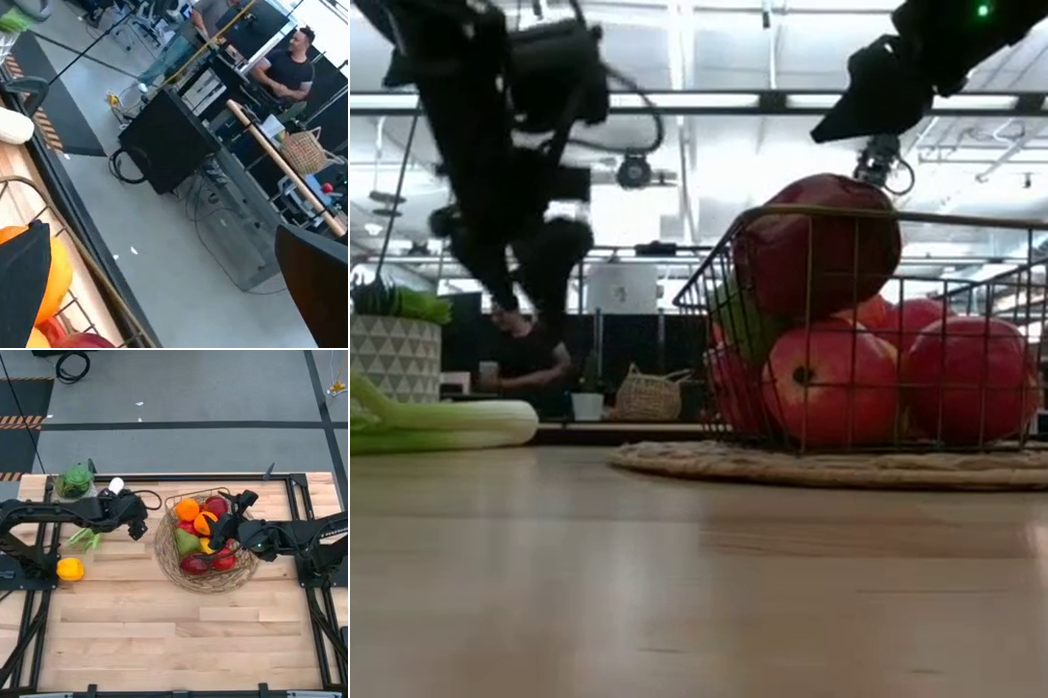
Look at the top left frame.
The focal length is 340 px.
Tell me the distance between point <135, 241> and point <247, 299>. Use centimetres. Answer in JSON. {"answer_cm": 109}
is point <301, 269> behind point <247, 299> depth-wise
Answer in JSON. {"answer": false}
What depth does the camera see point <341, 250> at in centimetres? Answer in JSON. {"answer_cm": 9}
